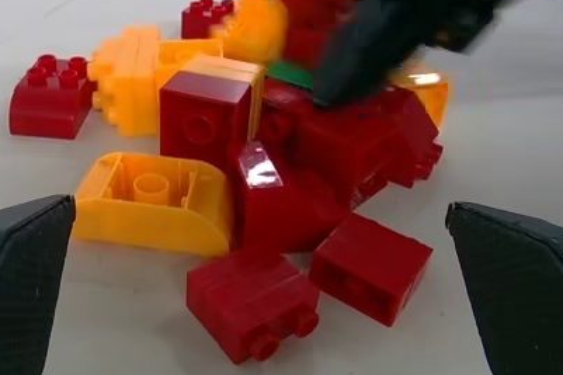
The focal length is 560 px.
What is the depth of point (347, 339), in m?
0.172
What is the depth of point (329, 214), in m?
0.200
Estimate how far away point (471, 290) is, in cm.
9.5
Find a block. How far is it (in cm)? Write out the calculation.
Pixel: (368, 266)
Opposite edges: (325, 242), (413, 289)
Apparent size = sqrt((413 - 325)**2 + (289 - 242)**2) = 100 px
Physical size ~ 3.2 cm
Distance from the camera = focal length * physical size / apparent size = 560 * 3.2 / 100 = 17.9 cm
